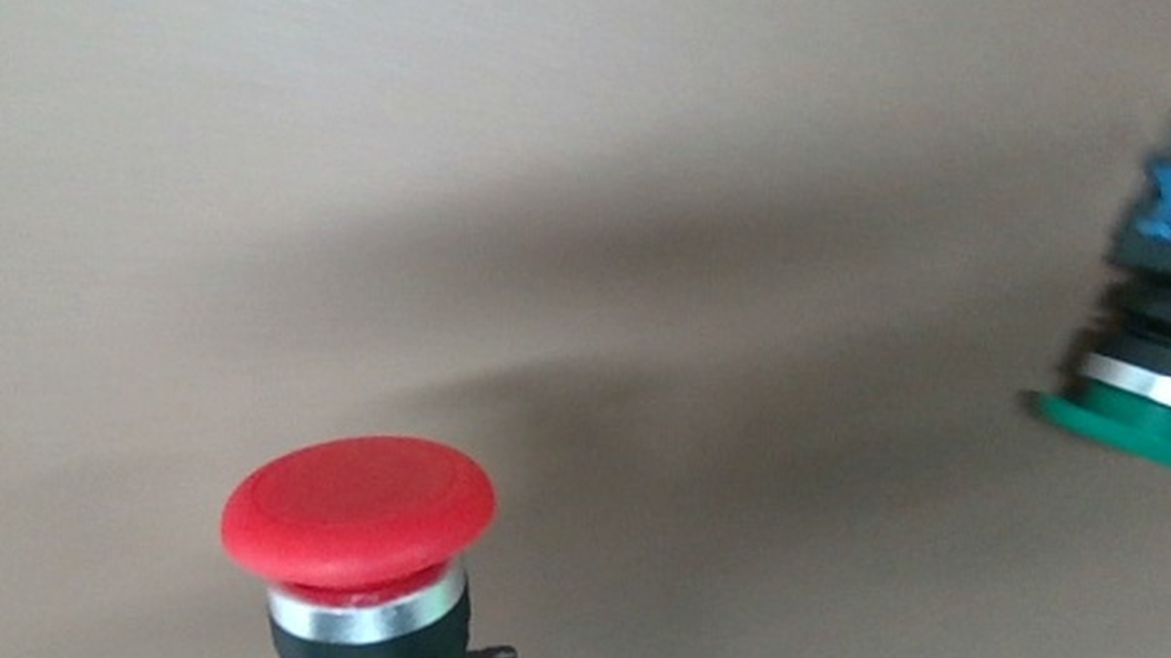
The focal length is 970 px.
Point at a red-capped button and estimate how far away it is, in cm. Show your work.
Position in the image: (360, 512)
Opposite edges: (247, 568), (467, 457)
Size in pixels = sqrt((467 - 247)**2 + (568 - 457)**2) = 246 px
Physical size ~ 3.7 cm
Distance from the camera = focal length * physical size / size in pixels = 970 * 3.7 / 246 = 14.6 cm
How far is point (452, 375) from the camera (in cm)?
24.3
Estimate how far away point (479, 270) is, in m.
0.23
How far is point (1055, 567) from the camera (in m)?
0.25
